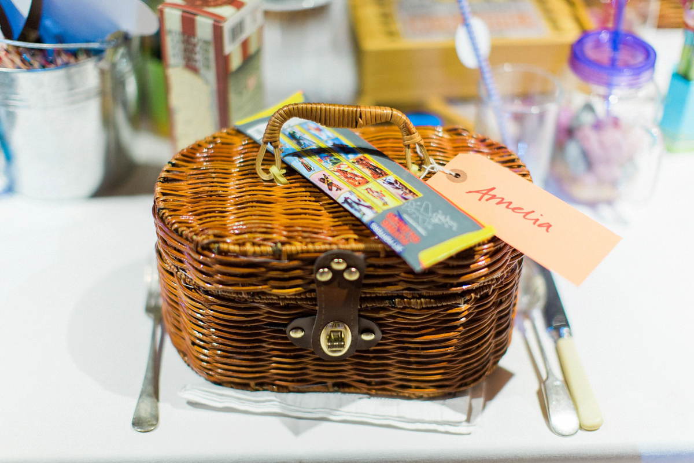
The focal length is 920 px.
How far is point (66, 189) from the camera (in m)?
0.80
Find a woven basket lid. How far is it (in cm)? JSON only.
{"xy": [298, 217], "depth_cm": 58.7}
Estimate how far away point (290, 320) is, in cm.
59.5
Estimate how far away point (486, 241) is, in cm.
57.3
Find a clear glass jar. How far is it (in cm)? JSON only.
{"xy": [608, 121], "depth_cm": 78.7}
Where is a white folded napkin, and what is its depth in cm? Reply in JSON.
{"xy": [349, 408], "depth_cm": 62.6}
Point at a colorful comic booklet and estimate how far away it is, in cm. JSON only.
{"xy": [377, 191], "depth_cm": 59.3}
